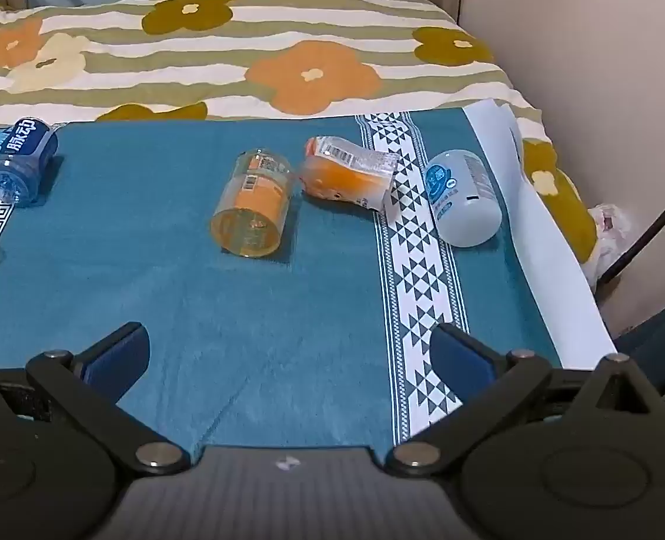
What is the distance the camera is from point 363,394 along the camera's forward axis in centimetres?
31.8

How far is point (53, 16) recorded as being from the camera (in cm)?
98.1

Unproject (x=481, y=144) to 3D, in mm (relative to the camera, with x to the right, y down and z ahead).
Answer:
(181, -145, 489)

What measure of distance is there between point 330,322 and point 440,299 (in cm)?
9.7

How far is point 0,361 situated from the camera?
29.6 centimetres

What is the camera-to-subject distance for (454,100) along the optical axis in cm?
78.3

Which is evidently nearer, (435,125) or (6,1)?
(435,125)

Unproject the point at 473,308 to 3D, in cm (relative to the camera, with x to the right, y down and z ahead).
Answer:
(12.2, 3.5, 36.5)

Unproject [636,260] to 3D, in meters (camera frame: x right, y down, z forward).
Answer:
(0.619, -0.001, 0.733)

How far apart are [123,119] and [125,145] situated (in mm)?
397

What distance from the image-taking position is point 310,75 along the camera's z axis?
2.873ft

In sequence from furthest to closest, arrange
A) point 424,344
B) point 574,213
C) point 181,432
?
point 574,213 > point 424,344 > point 181,432

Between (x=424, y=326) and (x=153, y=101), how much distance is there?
0.746m

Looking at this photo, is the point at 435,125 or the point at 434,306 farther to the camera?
the point at 435,125

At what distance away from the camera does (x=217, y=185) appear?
42.8 centimetres

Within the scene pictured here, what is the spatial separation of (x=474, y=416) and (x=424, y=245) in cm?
34.0

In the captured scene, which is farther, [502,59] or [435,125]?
[502,59]

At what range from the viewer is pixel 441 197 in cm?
37.8

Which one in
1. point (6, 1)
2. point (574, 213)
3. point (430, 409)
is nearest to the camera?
point (430, 409)

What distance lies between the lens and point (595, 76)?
778mm

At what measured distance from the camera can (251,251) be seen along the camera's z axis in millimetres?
373

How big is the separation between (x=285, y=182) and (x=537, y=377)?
1.038 ft

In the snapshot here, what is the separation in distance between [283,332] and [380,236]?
0.429ft
